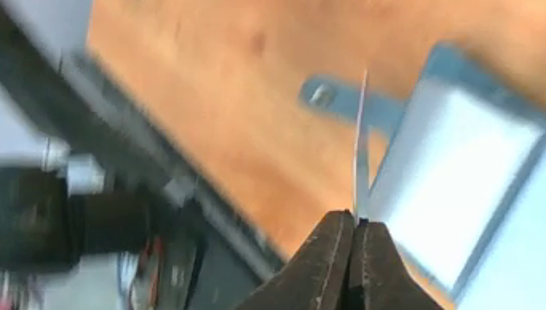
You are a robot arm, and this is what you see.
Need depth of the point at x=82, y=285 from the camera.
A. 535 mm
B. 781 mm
B.
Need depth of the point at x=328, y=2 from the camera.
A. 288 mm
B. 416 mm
B.
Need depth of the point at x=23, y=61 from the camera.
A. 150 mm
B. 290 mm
B.
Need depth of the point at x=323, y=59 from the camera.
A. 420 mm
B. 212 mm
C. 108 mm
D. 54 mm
A.
